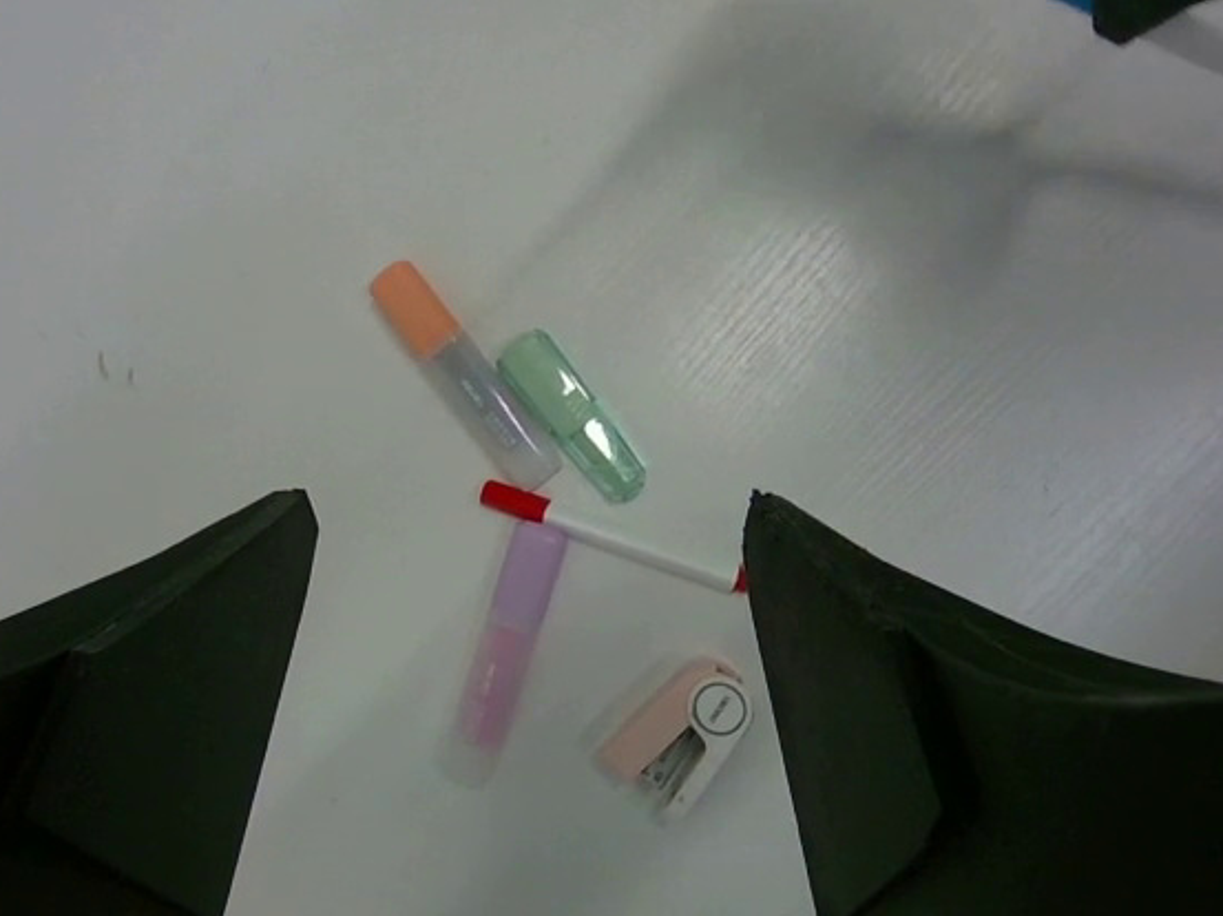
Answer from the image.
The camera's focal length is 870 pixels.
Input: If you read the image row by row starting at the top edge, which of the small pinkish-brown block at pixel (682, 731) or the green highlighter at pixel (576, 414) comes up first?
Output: the green highlighter
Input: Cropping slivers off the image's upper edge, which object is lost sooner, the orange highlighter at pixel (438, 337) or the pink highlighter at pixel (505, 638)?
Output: the orange highlighter
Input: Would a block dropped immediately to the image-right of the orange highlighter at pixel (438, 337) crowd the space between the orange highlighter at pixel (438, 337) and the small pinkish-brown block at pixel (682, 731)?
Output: yes
